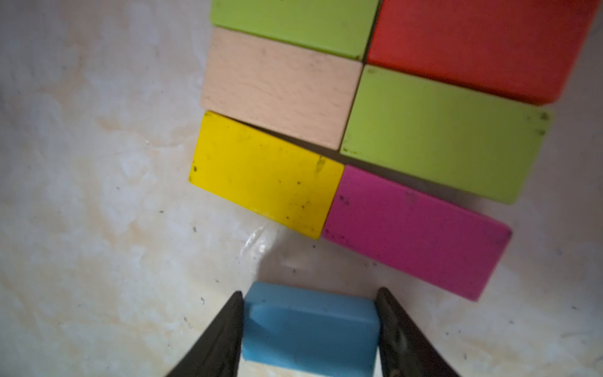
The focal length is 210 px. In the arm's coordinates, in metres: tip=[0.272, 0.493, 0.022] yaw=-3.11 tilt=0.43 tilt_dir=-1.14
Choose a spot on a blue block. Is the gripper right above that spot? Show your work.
Blue block: pixel (310, 325)
Going straight down, the gripper lands at: (304, 305)
Offset right in the image ≈ 0.004 m
Offset up in the image ≈ -0.003 m
Image right, in the arm's axes = (cos(yaw), sin(yaw)) = (cos(-3.11), sin(-3.11)) = (-1.000, -0.032)
Image up, in the arm's axes = (-sin(yaw), cos(yaw)) = (0.032, -1.000)
Move = offset right * image right + offset up * image up = 0.004 * (-1.000, -0.032) + (-0.003) * (0.032, -1.000) = (-0.004, 0.003) m
New position = tip + move = (0.272, 0.493) + (-0.004, 0.003) = (0.268, 0.496) m
Distance to move = sqrt((-0.004)^2 + 0.003^2) = 0.005 m
Lined up (within 0.02 m)? 0.005 < 0.02, so yes
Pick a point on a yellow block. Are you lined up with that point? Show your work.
Yellow block: pixel (264, 173)
Going straight down, the gripper lands at: (304, 305)
Offset right in the image ≈ -0.015 m
Offset up in the image ≈ 0.056 m
Image right, in the arm's axes = (cos(yaw), sin(yaw)) = (cos(-3.11), sin(-3.11)) = (-1.000, -0.032)
Image up, in the arm's axes = (-sin(yaw), cos(yaw)) = (0.032, -1.000)
Move = offset right * image right + offset up * image up = -0.015 * (-1.000, -0.032) + 0.056 * (0.032, -1.000) = (0.017, -0.056) m
New position = tip + move = (0.272, 0.493) + (0.017, -0.056) = (0.289, 0.437) m
Distance to move = sqrt(0.017^2 + (-0.056)^2) = 0.059 m
Lined up (within 0.02 m)? 0.059 >= 0.02, so no
